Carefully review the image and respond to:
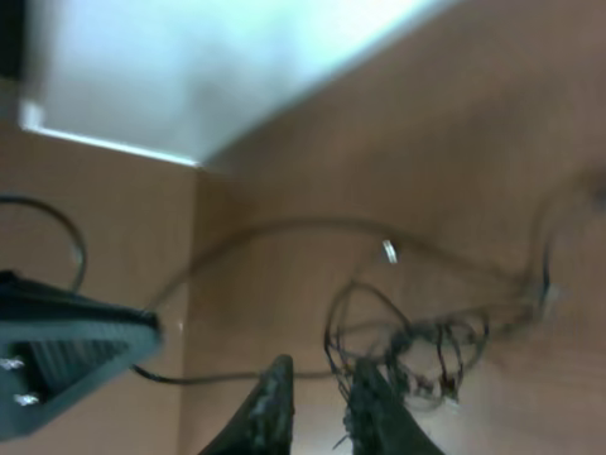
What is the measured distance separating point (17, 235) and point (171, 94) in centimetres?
45.3

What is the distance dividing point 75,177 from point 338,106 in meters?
0.661

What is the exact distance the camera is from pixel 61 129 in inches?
37.91

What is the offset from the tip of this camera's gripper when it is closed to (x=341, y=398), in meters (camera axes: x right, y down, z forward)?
(0.047, 0.194, 0.450)

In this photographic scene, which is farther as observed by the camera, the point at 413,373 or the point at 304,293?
the point at 304,293

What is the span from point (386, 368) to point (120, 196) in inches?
30.98

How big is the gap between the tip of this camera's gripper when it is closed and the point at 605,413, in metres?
0.324

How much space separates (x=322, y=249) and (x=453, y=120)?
10.60 inches

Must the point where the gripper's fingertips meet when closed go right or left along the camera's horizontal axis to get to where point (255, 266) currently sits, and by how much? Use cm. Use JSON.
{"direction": "left", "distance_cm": 9.4}

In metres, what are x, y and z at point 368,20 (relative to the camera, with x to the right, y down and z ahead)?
(0.087, -0.275, 0.538)

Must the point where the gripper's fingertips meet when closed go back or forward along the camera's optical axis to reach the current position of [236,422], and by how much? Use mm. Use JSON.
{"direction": "back", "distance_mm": 32}

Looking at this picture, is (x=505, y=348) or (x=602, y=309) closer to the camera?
(x=602, y=309)

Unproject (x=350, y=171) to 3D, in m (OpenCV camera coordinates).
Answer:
(0.070, -0.082, 0.593)

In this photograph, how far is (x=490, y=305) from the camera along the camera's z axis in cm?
38.8

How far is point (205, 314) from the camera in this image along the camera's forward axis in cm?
96.0

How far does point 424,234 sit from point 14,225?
84.9 cm

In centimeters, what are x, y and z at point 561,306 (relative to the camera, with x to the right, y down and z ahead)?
(22.0, 6.7, 33.5)

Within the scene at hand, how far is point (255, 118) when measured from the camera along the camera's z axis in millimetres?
847

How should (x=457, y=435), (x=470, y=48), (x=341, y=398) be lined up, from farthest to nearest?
(x=341, y=398) > (x=470, y=48) > (x=457, y=435)

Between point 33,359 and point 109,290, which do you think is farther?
point 109,290

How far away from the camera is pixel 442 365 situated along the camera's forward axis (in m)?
0.424

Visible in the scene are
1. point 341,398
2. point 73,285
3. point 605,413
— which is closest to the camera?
point 605,413

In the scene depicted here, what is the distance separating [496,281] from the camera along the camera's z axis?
15.15 inches

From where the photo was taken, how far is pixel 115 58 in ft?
2.199

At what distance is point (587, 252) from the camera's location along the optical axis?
0.323 m

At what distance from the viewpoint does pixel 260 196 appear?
2.664ft

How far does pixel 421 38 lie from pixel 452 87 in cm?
9.7
